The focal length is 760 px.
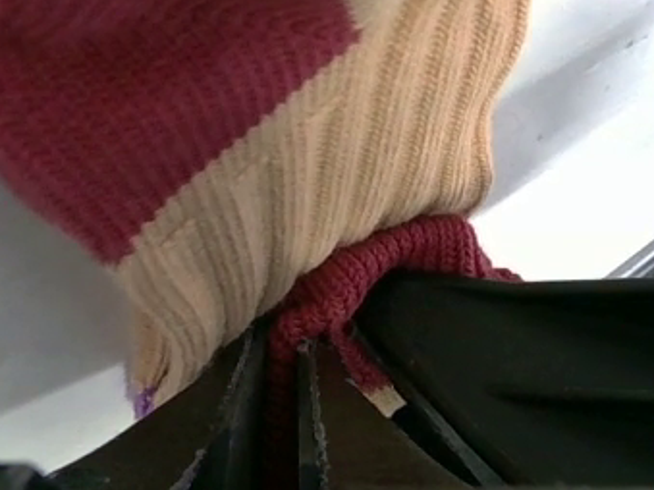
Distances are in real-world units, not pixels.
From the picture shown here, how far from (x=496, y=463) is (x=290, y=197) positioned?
0.056 metres

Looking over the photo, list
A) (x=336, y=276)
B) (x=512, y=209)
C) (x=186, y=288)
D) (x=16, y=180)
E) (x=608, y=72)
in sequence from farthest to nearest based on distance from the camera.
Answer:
1. (x=512, y=209)
2. (x=608, y=72)
3. (x=336, y=276)
4. (x=186, y=288)
5. (x=16, y=180)

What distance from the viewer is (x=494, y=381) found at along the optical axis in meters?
0.137

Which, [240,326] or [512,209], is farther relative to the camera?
[512,209]

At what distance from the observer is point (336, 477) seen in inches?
3.04

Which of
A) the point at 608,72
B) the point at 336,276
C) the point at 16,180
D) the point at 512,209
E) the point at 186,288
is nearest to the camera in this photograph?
the point at 16,180

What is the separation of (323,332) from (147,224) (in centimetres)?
4.7

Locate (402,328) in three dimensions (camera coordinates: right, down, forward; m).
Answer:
(0.014, 0.016, 0.145)

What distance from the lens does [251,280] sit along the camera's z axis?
126mm

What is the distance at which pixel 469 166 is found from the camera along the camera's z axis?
0.155m

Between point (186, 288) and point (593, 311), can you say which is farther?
point (593, 311)

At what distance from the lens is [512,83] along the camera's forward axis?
16.1 centimetres

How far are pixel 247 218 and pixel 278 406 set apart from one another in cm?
3.7

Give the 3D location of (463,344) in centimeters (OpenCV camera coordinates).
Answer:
(2.6, 1.9, 14.2)

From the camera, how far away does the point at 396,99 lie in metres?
0.126

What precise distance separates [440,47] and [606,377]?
65mm

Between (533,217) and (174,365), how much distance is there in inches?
5.47

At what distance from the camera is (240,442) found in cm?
11.0

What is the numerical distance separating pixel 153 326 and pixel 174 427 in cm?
3.4

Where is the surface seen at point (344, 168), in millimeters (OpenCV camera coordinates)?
(3, -13, 128)

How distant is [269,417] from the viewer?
0.133 m

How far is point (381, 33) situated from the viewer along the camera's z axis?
11.3 cm

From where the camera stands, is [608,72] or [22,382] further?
[608,72]
